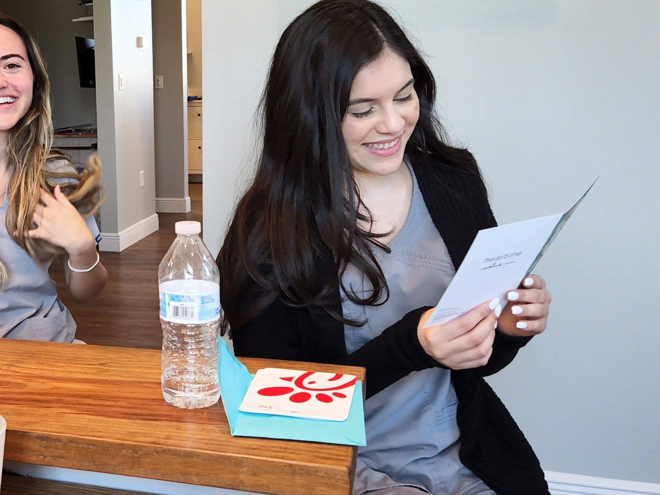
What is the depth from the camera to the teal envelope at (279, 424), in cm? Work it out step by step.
Edge pixels: (218, 385), (363, 397)
Real size parallel to the image plane ≈ 15.8 cm
Size in the image = √((363 − 218)² + (397 − 385)²) = 145 px
Focal length ≈ 700 px
Depth = focal length × real size / size in the image = 700 × 15.8 / 145 = 76.3 cm
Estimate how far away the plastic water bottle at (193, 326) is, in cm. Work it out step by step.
Edge pixels: (187, 220), (193, 408)
Real size parallel to the image plane ≈ 23.4 cm
Size in the image = √((193 − 187)² + (408 − 220)²) = 188 px
Depth = focal length × real size / size in the image = 700 × 23.4 / 188 = 87.1 cm
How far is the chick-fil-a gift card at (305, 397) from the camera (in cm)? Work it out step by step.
Edge pixels: (247, 389), (352, 399)
Real size parallel to the image plane ≈ 12.5 cm
Size in the image = √((352 − 247)² + (399 − 389)²) = 105 px
Depth = focal length × real size / size in the image = 700 × 12.5 / 105 = 83.3 cm
